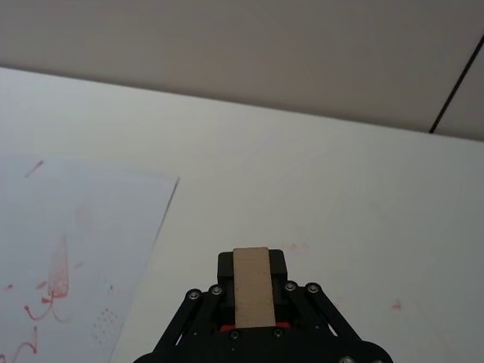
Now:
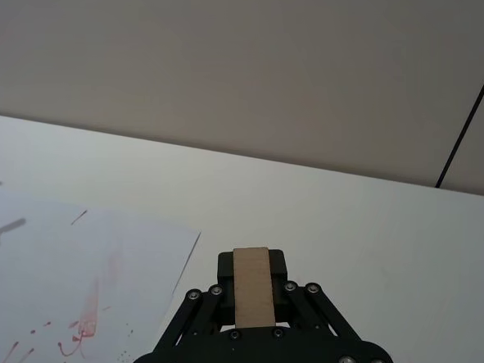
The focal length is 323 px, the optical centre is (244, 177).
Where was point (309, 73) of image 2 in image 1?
[302, 0]
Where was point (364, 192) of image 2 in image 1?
[357, 137]
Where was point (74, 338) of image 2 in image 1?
[43, 300]
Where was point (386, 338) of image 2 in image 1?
[385, 283]
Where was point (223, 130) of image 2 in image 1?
[203, 70]
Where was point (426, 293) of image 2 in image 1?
[423, 238]
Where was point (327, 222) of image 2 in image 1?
[320, 168]
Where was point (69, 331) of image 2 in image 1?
[36, 293]
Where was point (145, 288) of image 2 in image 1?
[123, 243]
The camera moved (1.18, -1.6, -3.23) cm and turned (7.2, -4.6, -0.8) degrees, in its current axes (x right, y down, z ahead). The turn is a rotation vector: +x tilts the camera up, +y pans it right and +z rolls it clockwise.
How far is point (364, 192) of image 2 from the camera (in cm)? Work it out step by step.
Same point in image 1: (357, 137)
Lens distortion: small
Corrected for the turn = (357, 137) rotated by (-7.2, 4.6, 0.8) degrees = (386, 179)
Parallax in x = 386 - 364 = 22 px
Pixels from centre = 386 - 244 = 142 px
Depth = (focal length * move right - pixels from centre * move ahead) / parallax = (323 * 1.18 - 142 * (-3.23)) / 22 = (381.14 - (-458.66)) / 22 = 839.8 / 22 = 38.2 cm
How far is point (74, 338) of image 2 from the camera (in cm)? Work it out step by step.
Same point in image 1: (43, 300)
Lens distortion: small
Corrected for the turn = (43, 300) rotated by (-7.2, 4.6, 0.8) degrees = (65, 339)
Parallax in x = 65 - 74 = -9 px, too small to triangulate
Depth by eye ≈ 24.6 cm
